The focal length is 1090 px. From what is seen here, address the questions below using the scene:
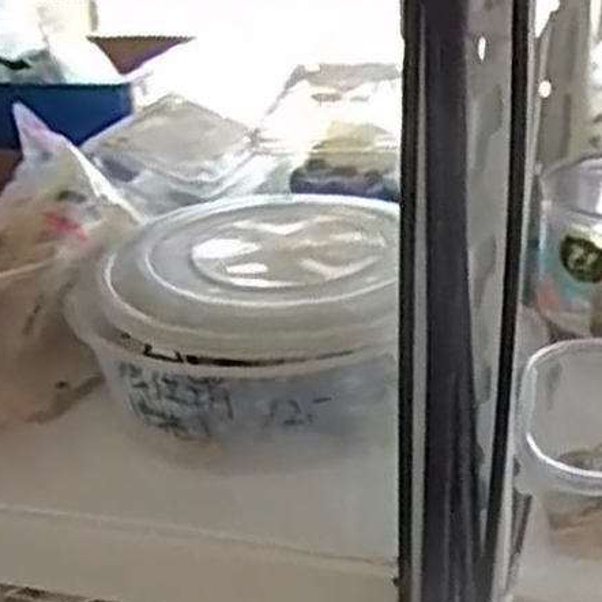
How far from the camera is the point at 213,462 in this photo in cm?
63.7

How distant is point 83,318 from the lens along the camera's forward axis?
25.87 inches

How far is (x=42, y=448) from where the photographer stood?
2.194ft

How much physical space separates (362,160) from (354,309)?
25.0 centimetres

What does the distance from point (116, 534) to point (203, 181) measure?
353 millimetres

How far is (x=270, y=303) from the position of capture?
619mm

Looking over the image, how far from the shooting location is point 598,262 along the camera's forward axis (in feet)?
2.337

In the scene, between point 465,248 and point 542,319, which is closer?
point 465,248

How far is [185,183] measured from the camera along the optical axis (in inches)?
34.63

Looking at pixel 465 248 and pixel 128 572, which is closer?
pixel 465 248

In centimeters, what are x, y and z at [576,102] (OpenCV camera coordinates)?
(20.6, -14.6, 83.5)

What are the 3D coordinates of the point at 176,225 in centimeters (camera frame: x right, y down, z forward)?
(-8.3, -4.9, 73.8)

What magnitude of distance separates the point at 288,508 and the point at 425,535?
0.128 m

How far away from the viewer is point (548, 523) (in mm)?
555

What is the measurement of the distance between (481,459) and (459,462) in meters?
0.010

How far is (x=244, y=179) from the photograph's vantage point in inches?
33.95

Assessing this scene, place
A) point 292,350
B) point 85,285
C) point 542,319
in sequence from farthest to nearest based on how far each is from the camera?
point 542,319 > point 85,285 > point 292,350

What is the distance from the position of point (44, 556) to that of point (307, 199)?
1.021 feet

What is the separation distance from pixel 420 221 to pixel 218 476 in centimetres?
25.5

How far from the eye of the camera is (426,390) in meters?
0.481

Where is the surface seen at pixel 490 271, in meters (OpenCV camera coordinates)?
(0.079, -0.012, 0.459)

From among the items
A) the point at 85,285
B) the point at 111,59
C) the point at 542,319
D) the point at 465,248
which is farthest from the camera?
the point at 111,59

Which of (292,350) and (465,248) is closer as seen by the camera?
(465,248)
